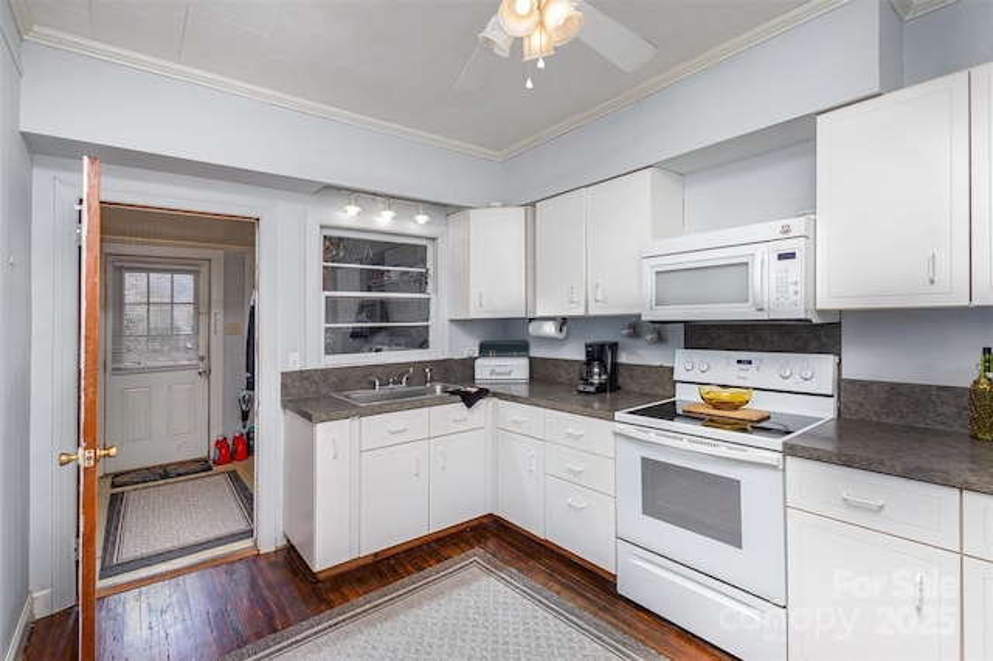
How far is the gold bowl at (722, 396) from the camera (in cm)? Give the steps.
Opposite edges: (698, 391), (751, 397)
True size ≈ 24.7 cm
Size in the image = √((751 - 698)² + (397 - 391)²) = 53 px
Focal length ≈ 470 px
Distance from the camera = focal length × true size / size in the image = 470 × 24.7 / 53 = 219.0 cm
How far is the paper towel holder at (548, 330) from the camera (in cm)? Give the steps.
Opposite edges: (528, 329), (567, 329)
True size ≈ 28.1 cm
Size in the image = 567 - 528 = 39 px
Distance from the camera = focal length × true size / size in the image = 470 × 28.1 / 39 = 338.6 cm
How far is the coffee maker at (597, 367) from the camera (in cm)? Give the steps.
Opposite edges: (598, 341), (598, 393)
True size ≈ 32.5 cm
Size in the image = 393 - 341 = 52 px
Distance from the camera = focal length × true size / size in the image = 470 × 32.5 / 52 = 293.8 cm
